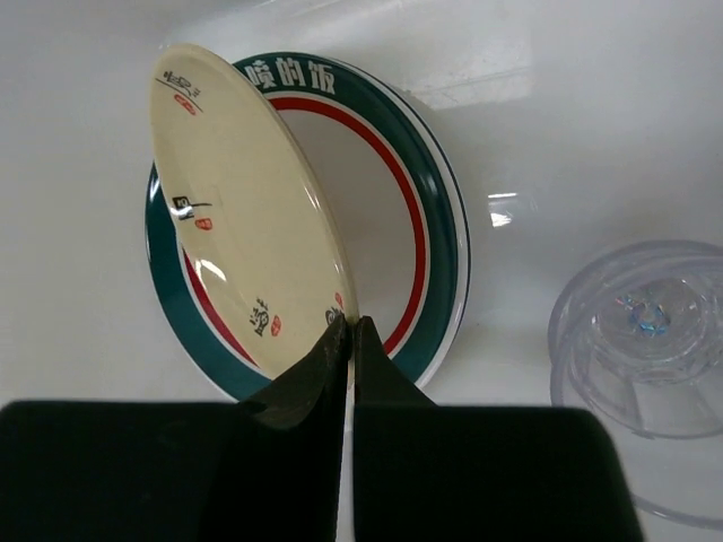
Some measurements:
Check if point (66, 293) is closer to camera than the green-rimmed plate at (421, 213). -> No
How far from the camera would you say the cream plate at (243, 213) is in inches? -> 8.3
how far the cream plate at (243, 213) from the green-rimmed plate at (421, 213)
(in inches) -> 3.3
